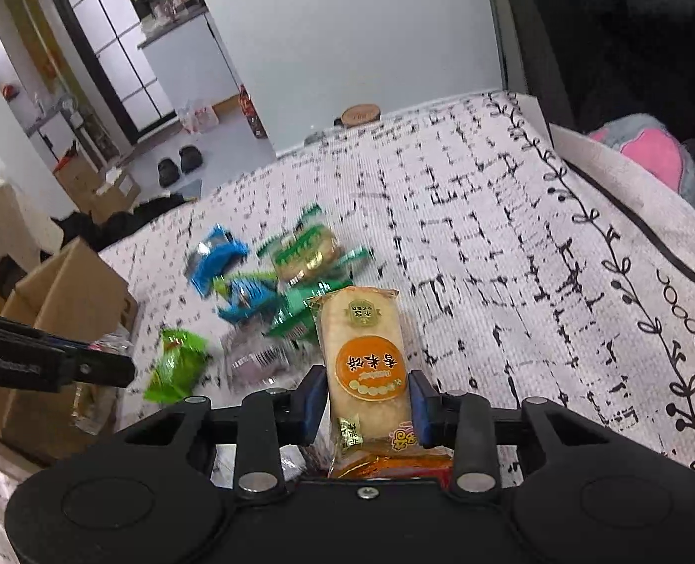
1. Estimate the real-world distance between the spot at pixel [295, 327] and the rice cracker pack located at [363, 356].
I'd say 77 millimetres.
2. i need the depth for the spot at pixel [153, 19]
That's 1843 millimetres.
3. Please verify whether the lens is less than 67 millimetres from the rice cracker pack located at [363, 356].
No
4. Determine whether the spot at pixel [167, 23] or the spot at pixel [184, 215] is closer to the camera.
The spot at pixel [184, 215], it seems.
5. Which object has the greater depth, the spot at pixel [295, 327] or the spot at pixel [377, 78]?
the spot at pixel [377, 78]
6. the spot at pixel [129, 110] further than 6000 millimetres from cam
No
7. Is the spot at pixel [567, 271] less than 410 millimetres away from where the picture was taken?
Yes
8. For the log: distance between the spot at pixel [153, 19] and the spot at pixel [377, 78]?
Around 1966 millimetres.
